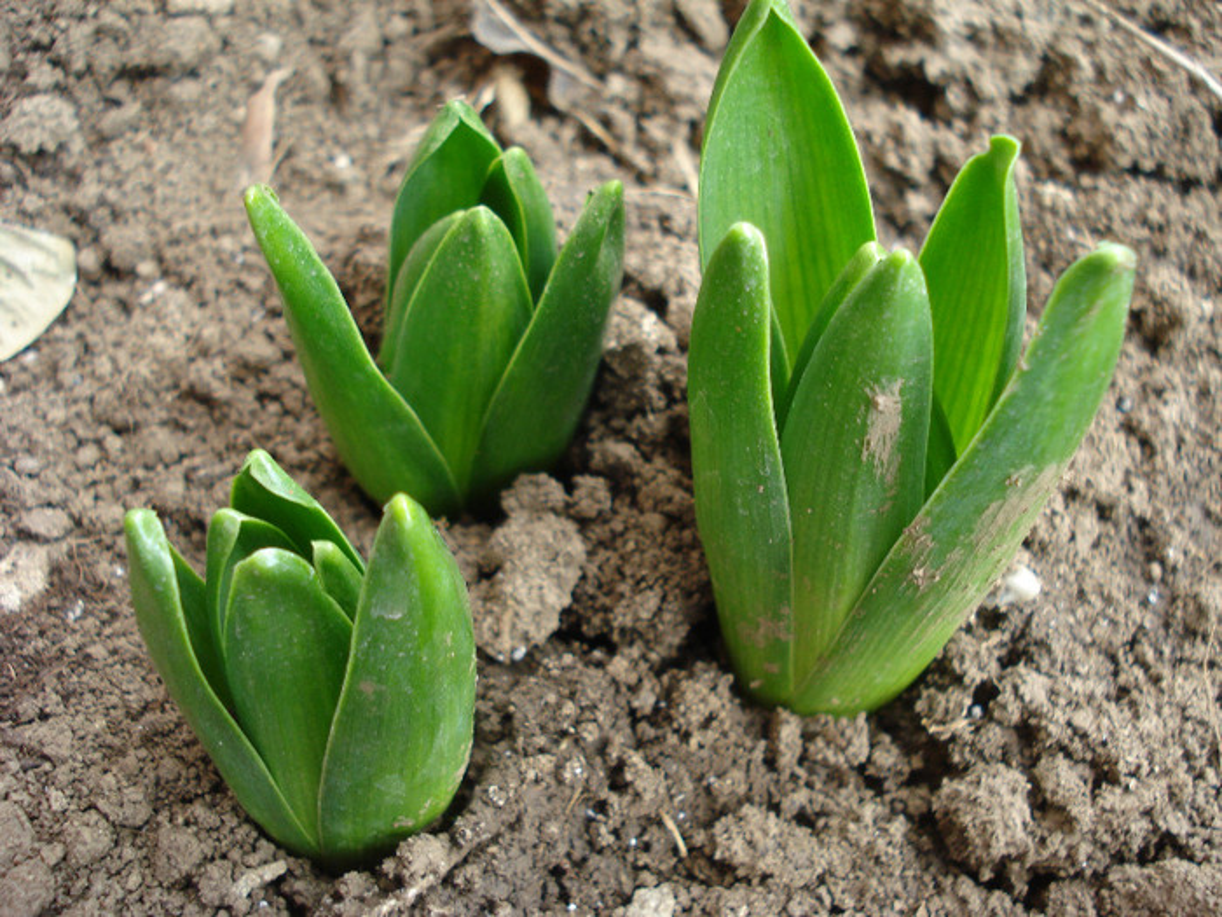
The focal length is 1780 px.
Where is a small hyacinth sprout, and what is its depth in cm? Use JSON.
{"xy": [316, 664], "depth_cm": 23.5}
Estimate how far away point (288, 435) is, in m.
0.313
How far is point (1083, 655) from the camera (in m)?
0.281
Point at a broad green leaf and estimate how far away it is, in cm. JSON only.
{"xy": [741, 465], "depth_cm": 24.2}
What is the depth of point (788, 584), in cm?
25.4
